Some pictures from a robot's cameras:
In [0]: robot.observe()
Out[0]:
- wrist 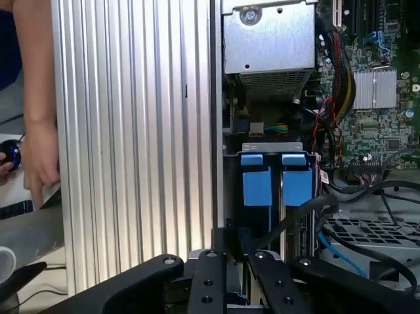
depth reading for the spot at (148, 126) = 37.9 centimeters.
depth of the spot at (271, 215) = 21.0 centimeters.
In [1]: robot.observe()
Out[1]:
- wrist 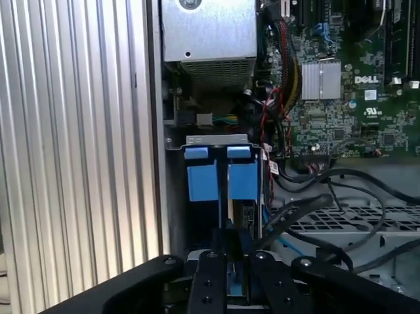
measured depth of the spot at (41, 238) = 37.3 centimeters.
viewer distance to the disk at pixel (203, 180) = 19.0 centimeters.
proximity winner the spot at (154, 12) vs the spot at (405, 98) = The spot at (154, 12).
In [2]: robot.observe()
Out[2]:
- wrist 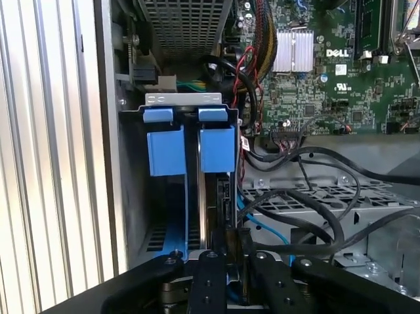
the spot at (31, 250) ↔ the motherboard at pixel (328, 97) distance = 39.2 centimeters.
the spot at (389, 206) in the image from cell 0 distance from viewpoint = 31.1 centimeters.
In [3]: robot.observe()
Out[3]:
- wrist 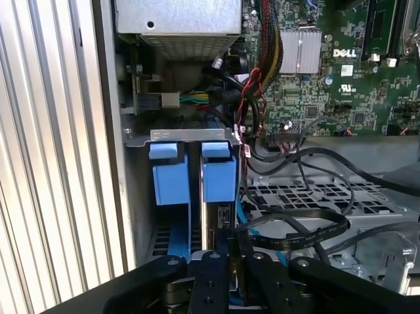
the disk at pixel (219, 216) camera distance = 17.7 centimeters.
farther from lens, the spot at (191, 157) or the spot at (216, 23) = The spot at (191, 157).
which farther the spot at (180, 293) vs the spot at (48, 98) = The spot at (48, 98).
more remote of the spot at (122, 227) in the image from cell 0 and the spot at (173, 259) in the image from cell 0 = The spot at (122, 227) in the image from cell 0.
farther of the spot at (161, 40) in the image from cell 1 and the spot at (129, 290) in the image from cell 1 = The spot at (161, 40) in the image from cell 1.
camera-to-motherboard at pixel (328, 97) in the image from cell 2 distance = 29.6 centimeters.
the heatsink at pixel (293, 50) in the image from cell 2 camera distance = 28.0 centimeters.
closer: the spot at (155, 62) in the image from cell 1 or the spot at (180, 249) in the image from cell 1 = The spot at (155, 62) in the image from cell 1.
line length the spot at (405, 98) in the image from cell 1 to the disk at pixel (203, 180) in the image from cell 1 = 27.4 centimeters.
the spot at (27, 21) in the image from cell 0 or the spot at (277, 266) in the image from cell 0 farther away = The spot at (27, 21) in the image from cell 0.
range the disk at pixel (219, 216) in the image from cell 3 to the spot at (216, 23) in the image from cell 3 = 11.7 centimeters.
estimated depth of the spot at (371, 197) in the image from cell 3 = 28.2 centimeters.
